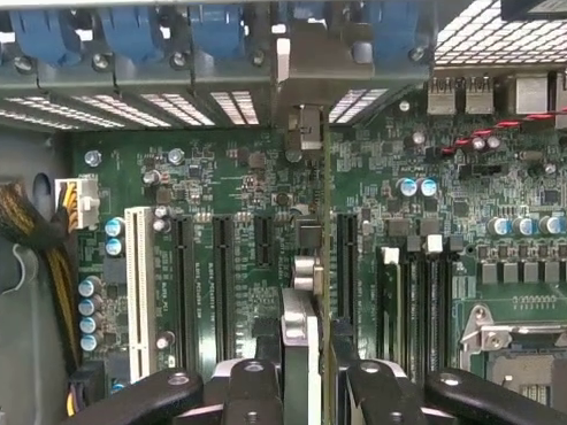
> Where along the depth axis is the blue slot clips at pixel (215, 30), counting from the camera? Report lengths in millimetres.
101 millimetres.
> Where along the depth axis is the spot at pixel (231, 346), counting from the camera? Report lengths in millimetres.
231 millimetres.
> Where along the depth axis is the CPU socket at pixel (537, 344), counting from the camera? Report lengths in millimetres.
232 millimetres.
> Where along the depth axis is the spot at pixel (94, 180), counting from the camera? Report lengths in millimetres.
221 millimetres.
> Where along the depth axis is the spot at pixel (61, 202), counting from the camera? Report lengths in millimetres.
193 millimetres.
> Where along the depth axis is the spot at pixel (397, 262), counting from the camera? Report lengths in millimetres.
211 millimetres.
